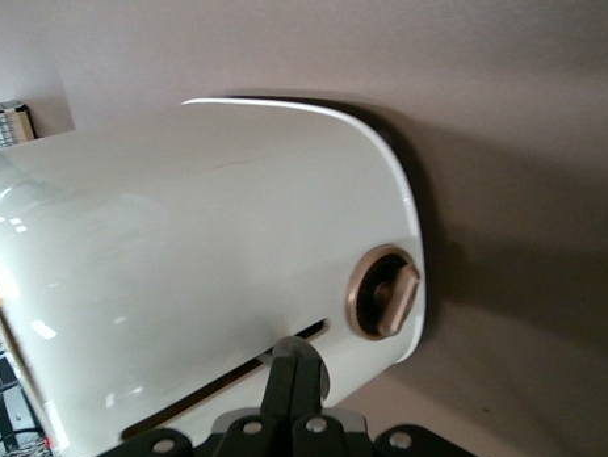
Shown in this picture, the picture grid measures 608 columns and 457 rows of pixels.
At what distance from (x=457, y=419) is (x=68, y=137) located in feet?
0.793

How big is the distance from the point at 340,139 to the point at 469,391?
139 millimetres

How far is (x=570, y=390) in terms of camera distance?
200mm

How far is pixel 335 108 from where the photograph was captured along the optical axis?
0.253 meters

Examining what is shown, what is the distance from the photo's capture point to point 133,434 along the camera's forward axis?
0.154 meters

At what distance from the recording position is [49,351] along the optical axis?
0.148 metres

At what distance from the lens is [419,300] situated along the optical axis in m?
0.220

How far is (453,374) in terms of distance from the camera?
0.251 metres

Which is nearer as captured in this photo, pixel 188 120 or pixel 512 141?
pixel 512 141

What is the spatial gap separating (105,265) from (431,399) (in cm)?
19.2

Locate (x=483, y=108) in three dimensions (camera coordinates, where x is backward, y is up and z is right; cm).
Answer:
(-18.7, 4.6, 6.9)

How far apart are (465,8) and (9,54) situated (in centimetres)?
87.0

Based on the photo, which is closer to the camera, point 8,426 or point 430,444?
point 430,444

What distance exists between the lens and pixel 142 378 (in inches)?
5.97

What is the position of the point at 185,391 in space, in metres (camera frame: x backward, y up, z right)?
(-0.159, -0.050, -0.036)

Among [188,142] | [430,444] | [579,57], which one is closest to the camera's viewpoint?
[430,444]

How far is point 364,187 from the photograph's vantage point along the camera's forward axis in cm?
19.9

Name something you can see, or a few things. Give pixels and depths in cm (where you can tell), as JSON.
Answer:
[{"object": "toaster button", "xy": [322, 365]}, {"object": "round brown knob", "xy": [381, 293], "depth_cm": 20.1}]
